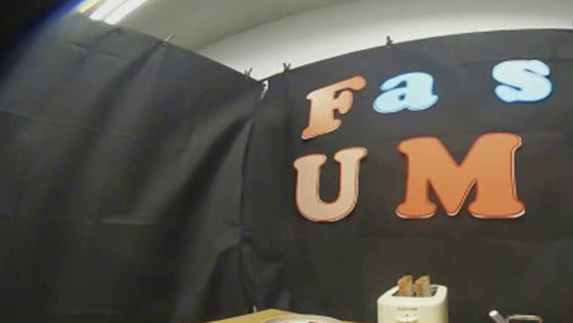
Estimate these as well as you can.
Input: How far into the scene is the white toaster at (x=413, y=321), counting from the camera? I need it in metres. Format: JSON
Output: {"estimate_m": 0.486}
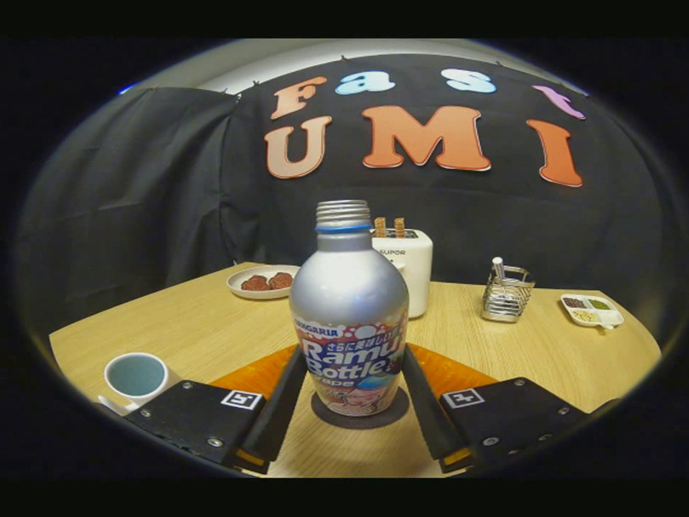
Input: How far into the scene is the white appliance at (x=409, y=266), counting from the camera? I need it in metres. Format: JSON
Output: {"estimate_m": 0.364}
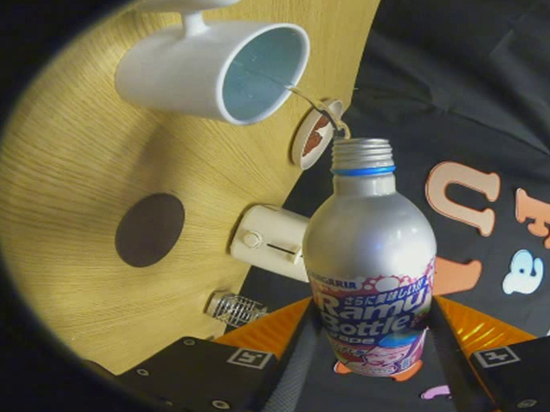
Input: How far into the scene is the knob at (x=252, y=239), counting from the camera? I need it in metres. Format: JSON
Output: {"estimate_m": 0.475}
